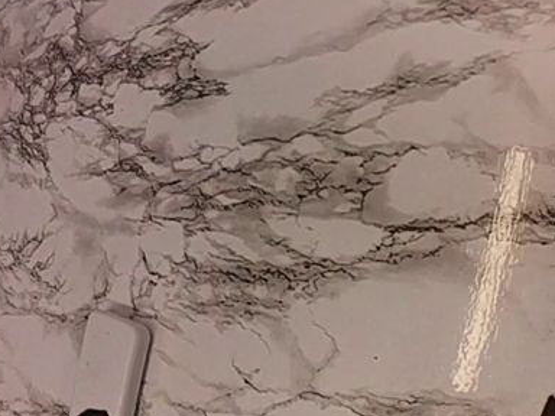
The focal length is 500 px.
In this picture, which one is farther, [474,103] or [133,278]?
[133,278]

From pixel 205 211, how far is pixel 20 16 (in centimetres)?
45.3

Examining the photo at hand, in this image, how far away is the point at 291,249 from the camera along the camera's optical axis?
30.6 centimetres

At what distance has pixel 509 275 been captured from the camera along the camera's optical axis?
24.5 centimetres

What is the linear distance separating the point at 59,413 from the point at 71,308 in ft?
0.29

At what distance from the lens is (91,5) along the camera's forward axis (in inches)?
19.39

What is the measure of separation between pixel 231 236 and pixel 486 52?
203mm

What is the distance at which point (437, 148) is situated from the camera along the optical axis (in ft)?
0.93

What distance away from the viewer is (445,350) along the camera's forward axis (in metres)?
0.25

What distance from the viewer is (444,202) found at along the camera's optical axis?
10.70 inches

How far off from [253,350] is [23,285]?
0.25 m

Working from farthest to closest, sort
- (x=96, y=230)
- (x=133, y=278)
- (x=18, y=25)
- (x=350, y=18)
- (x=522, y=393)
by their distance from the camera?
(x=18, y=25) > (x=96, y=230) > (x=133, y=278) > (x=350, y=18) > (x=522, y=393)

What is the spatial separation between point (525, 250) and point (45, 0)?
23.72 inches

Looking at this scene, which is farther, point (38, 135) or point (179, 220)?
point (38, 135)

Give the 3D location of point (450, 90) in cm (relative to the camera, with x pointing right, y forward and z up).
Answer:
(10.6, 28.7, 7.2)

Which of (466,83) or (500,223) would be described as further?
(466,83)

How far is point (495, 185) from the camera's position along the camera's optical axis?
0.26 m

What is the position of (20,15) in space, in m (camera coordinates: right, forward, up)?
(-0.348, 0.575, 0.252)

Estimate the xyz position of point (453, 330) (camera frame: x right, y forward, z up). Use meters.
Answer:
(0.093, 0.251, -0.066)

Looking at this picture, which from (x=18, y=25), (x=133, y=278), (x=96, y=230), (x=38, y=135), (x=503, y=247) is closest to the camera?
(x=503, y=247)

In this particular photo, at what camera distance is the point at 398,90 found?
304 millimetres

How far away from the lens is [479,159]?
269mm

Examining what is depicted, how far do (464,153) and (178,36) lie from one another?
26.4 centimetres
